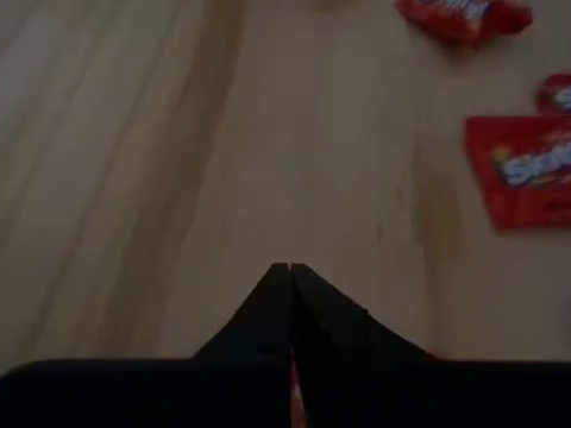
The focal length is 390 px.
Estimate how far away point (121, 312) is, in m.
0.164
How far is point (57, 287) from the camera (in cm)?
16.8
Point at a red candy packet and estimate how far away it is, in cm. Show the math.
Pixel: (466, 21)
Endpoints: (415, 22), (531, 22)
Size in the image = 531 - 415 = 116 px
Real size ≈ 7.4 cm
Depth = focal length × real size / size in the image = 390 × 7.4 / 116 = 24.9 cm
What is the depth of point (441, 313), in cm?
17.0
